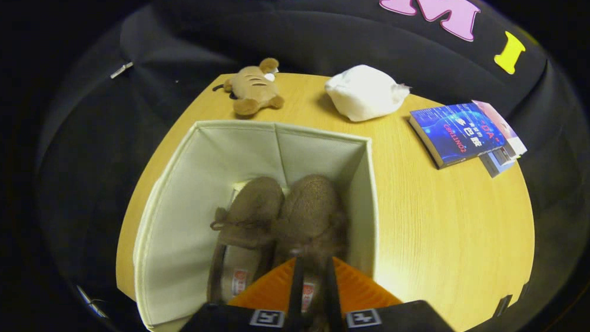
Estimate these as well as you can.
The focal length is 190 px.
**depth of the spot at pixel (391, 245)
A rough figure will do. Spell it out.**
Twenty-seven centimetres

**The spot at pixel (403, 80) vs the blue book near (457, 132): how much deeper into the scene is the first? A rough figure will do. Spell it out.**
Twenty-one centimetres

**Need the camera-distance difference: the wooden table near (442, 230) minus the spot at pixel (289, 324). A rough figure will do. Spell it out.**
Twenty-one centimetres

